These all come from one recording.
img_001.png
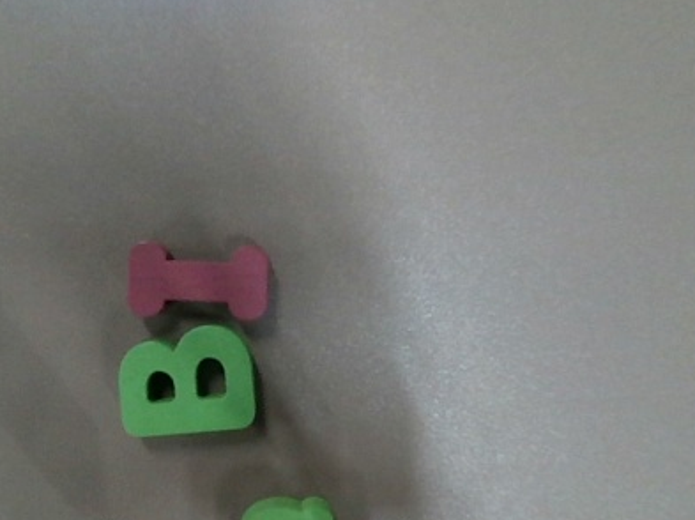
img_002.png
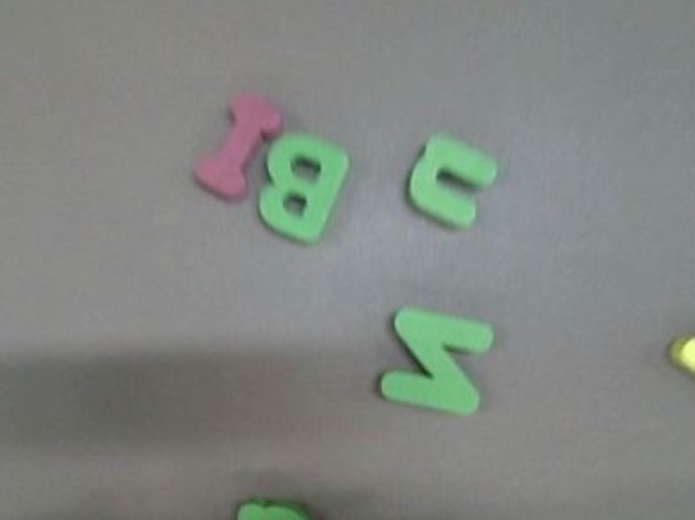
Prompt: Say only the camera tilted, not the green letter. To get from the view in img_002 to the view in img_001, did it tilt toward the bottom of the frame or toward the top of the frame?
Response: Toward the top of the frame

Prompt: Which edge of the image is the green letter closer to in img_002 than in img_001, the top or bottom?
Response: Top

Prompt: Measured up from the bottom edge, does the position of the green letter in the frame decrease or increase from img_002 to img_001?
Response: Decrease

